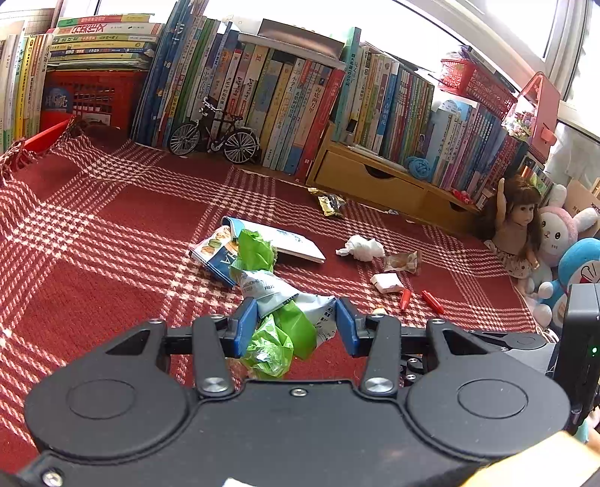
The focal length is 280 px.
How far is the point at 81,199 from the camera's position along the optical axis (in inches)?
10.20

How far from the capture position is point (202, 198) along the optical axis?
0.35 m

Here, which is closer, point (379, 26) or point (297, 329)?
point (297, 329)

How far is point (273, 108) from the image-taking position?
0.49 meters

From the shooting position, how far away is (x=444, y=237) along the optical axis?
1.769 ft

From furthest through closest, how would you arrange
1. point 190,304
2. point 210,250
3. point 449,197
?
point 449,197 → point 210,250 → point 190,304

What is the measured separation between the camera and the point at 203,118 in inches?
18.15

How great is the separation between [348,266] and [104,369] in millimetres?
316

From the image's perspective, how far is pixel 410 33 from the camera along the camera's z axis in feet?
1.76

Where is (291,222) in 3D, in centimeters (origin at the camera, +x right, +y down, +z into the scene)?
(-1.0, -1.8, 38.4)

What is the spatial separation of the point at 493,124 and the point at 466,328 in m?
0.51

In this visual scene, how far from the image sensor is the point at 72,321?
15.4cm

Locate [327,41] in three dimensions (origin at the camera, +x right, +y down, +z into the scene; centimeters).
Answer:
(5.6, -36.7, 43.5)

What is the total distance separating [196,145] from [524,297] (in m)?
0.76

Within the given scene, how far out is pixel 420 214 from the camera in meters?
0.59

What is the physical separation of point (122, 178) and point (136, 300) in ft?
0.70

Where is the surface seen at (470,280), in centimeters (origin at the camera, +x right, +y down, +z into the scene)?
(32.3, 8.3, 45.0)

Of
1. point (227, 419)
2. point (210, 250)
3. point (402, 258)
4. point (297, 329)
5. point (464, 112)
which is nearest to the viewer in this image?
point (227, 419)

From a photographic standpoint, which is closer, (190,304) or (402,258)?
(190,304)

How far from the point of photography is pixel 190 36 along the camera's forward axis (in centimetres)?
36.2

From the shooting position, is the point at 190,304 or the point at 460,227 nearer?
the point at 190,304

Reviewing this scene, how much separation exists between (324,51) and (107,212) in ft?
1.48

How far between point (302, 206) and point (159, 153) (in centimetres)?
25.9
